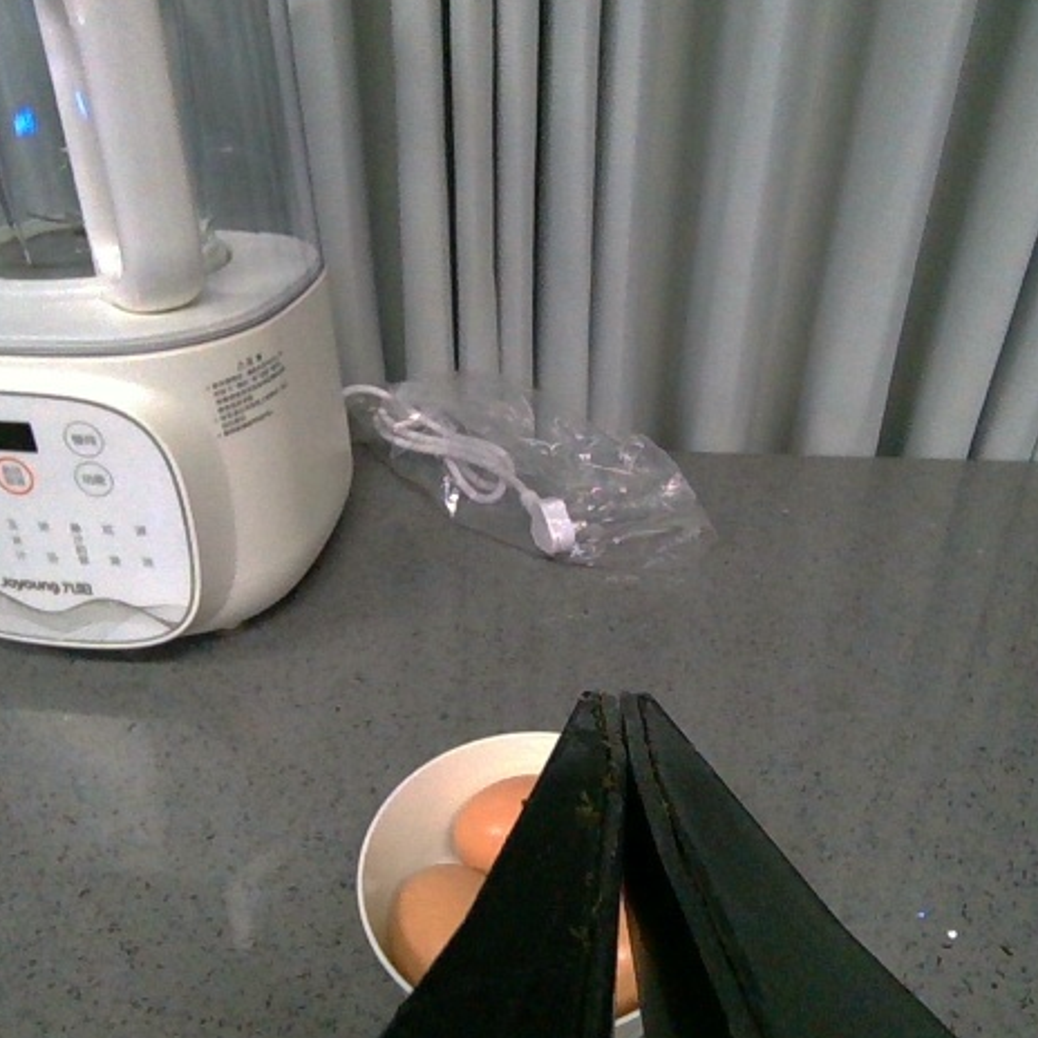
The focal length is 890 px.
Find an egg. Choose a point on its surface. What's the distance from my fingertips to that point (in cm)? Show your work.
Where the fingertips would meet: pixel (592, 719), depth ≈ 10.0 cm
Egg: pixel (435, 898), depth ≈ 28.6 cm
Forward = object depth - fingertip depth = 28.6 - 10.0 = 18.6 cm
Right of the fingertips ≈ -3.6 cm
Down from the fingertips ≈ 10.0 cm
Straight-line distance = √(forward² + right² + down²) = √(18.6² + (-3.6)² + 10.0²) = 21.4 cm
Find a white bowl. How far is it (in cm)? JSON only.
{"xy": [410, 833], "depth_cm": 31.6}
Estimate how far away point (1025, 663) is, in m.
0.457
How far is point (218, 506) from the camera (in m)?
0.402
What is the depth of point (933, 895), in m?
0.338
